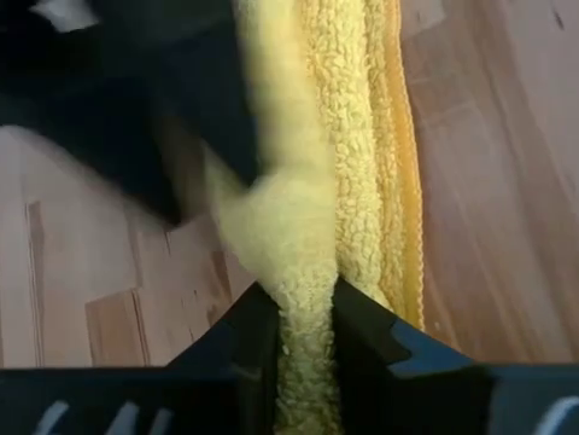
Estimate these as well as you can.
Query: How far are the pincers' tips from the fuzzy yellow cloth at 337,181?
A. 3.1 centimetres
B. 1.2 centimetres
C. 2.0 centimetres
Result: A. 3.1 centimetres
